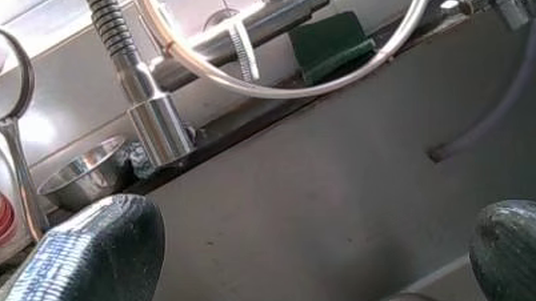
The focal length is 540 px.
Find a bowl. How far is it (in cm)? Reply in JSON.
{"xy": [98, 173], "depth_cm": 44.0}
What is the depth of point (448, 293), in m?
0.50
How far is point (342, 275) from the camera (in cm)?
51.0
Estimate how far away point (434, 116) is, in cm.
46.4
